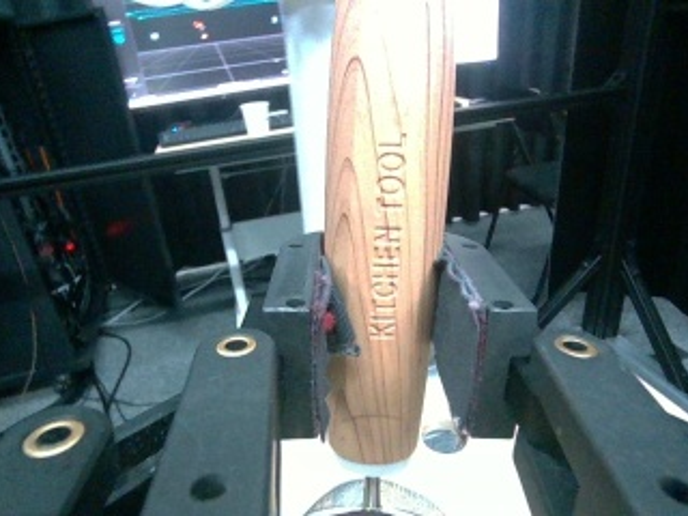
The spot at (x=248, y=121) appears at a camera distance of 123.6 cm.
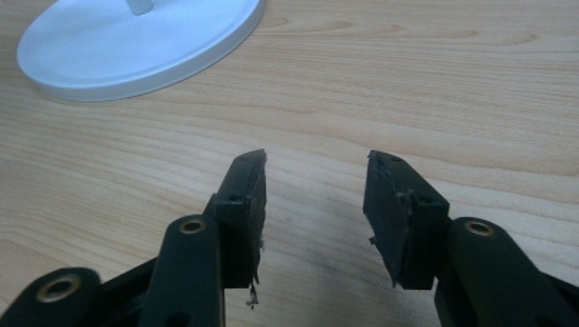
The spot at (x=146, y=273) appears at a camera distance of 6.7 cm.
